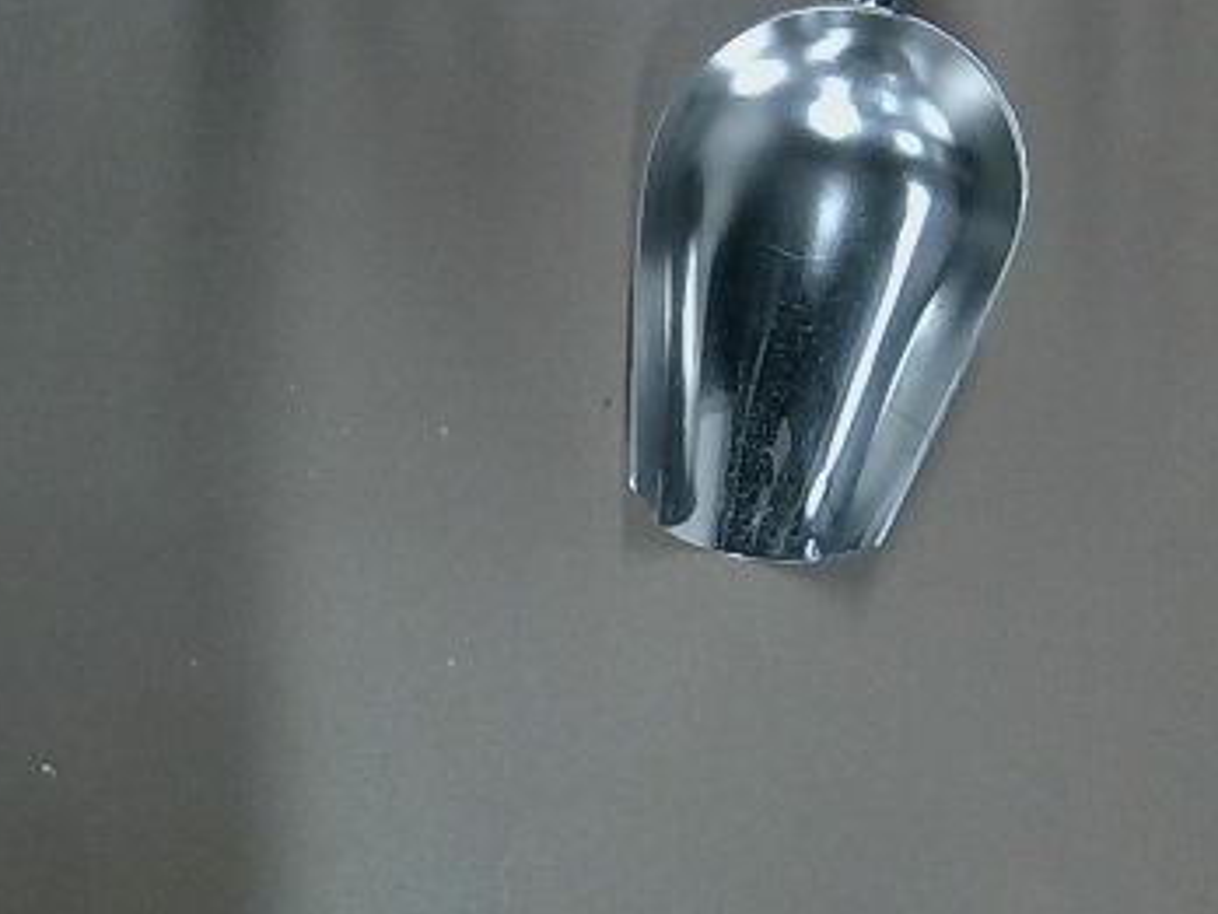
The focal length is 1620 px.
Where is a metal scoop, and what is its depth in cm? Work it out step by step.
Pixel: (834, 176)
Opposite edges: (726, 47), (1023, 163)
Span in pixels = sqrt((1023 - 726)^2 + (163 - 47)^2) = 319 px
Actual span: about 8.2 cm
Depth = focal length * actual span / span in pixels = 1620 * 8.2 / 319 = 41.6 cm
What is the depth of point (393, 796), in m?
0.45
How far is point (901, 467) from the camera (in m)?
0.44
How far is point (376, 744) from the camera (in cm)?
44.8
